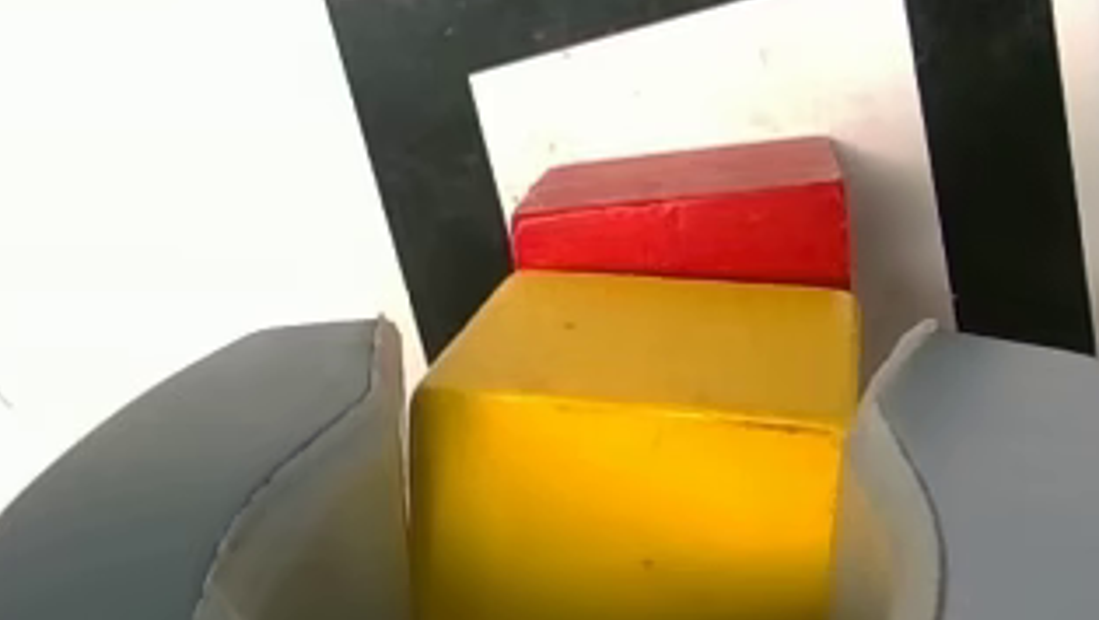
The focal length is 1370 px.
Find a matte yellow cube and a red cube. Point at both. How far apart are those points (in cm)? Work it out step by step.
Matte yellow cube: pixel (624, 439), depth ≈ 11.9 cm
Red cube: pixel (747, 211), depth ≈ 16.3 cm
Offset in the image plane ≈ 3.5 cm
Depth offset = 16.3 - 11.9 = 4.4 cm
Total distance = sqrt(offset in the image plane^2 + depth offset^2) = sqrt(3.5^2 + 4.4^2) = 5.6 cm
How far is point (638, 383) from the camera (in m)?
0.123
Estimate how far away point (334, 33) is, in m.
0.206
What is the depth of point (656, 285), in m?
0.155
